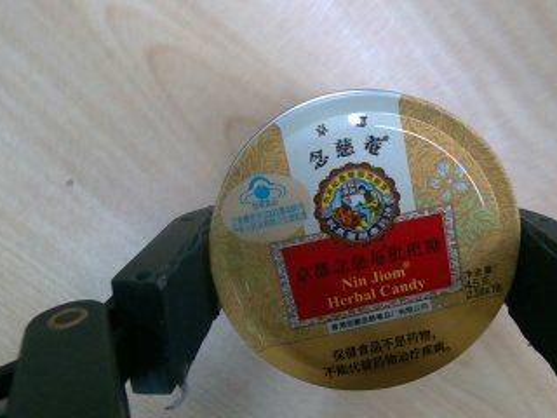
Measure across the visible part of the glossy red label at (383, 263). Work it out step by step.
Actual size: about 3.5 cm
Edge pixels: (291, 285), (449, 249)
Size in pixels = sqrt((449 - 291)^2 + (285 - 249)^2) = 162 px
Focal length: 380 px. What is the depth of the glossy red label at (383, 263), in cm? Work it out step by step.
Depth = focal length * actual size / size in pixels = 380 * 3.5 / 162 = 8.2 cm
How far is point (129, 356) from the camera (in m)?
0.07
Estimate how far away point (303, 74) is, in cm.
11.8
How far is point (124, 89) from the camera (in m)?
0.12
